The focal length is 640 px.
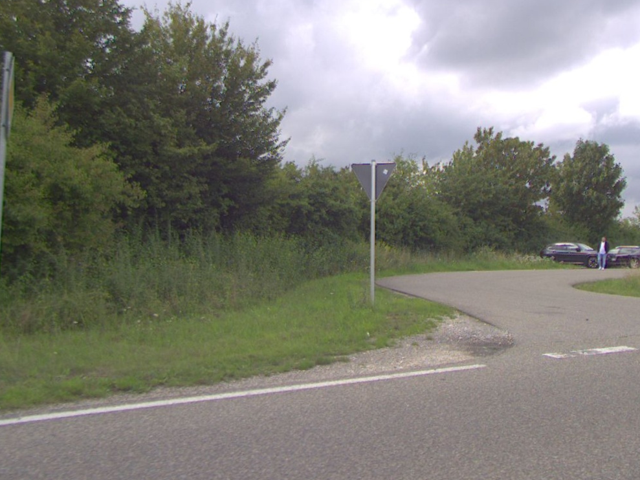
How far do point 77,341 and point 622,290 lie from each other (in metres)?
14.2

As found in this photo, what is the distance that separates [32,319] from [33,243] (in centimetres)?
231

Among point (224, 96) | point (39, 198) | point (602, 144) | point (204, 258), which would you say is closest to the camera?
point (39, 198)

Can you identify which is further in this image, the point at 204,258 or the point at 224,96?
the point at 224,96

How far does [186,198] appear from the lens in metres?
17.4

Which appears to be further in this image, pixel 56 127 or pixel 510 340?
pixel 56 127

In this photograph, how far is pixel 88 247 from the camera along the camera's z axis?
47.0ft

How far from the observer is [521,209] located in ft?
162

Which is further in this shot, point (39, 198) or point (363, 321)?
point (39, 198)

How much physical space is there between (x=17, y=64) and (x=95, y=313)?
6.62m

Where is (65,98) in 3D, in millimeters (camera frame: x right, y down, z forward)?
(-5672, -3026, 14001)

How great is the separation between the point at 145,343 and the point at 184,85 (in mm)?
10521

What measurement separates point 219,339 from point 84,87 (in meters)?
8.20

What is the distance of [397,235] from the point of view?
33.7 m

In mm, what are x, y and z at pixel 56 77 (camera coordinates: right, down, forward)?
(-6059, -3576, 14493)

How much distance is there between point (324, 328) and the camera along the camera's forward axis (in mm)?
9297

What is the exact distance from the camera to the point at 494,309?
11.4m

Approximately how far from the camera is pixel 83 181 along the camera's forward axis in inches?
462

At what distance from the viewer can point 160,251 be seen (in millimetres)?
15463

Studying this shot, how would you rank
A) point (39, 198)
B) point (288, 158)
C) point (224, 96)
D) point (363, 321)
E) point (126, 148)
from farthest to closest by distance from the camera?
1. point (288, 158)
2. point (224, 96)
3. point (126, 148)
4. point (39, 198)
5. point (363, 321)

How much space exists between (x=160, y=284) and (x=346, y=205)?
14.9 meters

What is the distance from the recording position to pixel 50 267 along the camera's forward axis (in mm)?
10719

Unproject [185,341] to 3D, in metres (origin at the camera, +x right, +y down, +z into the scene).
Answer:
(-1.82, 1.31, 8.58)
